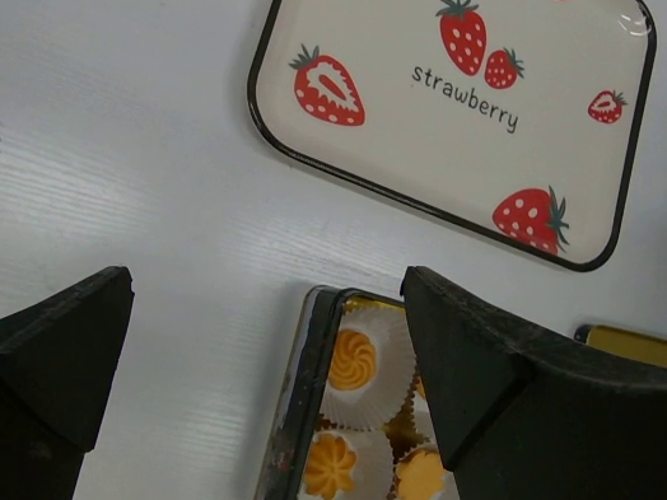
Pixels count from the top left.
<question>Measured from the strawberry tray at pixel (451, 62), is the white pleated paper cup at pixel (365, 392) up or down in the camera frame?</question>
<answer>Down</answer>
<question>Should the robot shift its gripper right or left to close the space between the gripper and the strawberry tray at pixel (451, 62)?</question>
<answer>Right</answer>
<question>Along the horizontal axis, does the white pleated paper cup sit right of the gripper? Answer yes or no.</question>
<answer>Yes</answer>
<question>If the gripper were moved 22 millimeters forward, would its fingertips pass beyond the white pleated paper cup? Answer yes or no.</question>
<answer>No</answer>
